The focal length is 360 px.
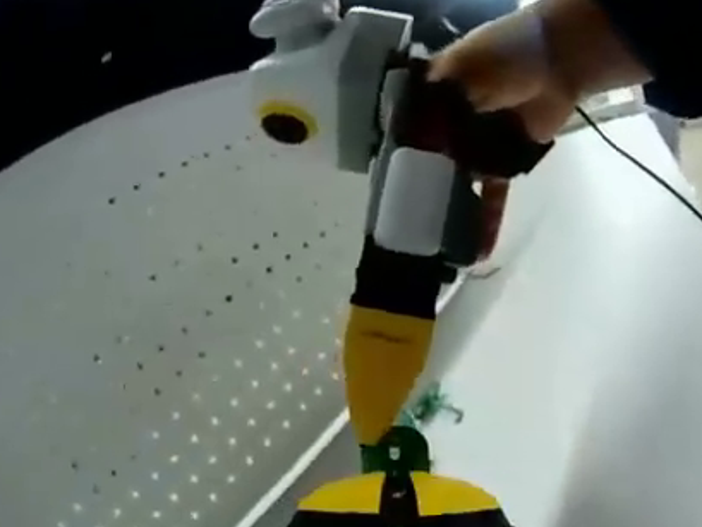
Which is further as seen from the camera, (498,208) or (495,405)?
(495,405)

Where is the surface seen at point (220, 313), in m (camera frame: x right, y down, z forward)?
(-0.116, 0.041, 0.306)

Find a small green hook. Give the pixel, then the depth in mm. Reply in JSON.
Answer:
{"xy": [395, 452], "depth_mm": 111}

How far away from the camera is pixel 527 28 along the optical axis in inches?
4.91

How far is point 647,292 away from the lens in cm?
27.5

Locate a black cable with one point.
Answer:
(656,177)

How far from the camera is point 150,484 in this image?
0.227 m

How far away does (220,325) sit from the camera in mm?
304

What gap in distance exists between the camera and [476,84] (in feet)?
0.422

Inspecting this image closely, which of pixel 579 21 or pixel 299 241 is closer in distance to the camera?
pixel 579 21

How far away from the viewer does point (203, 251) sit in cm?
30.7

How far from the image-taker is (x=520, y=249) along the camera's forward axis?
1.797 ft

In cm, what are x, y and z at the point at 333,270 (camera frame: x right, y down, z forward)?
(-1.9, 0.7, 39.7)

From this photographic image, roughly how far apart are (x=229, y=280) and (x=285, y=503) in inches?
8.38

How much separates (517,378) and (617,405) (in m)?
0.102

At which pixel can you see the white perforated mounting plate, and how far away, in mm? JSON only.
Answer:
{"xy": [129, 347], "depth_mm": 248}

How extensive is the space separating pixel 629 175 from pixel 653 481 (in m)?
0.691

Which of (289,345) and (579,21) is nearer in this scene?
(579,21)

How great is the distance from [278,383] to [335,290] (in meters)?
0.118

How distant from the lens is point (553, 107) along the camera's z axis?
0.147 metres
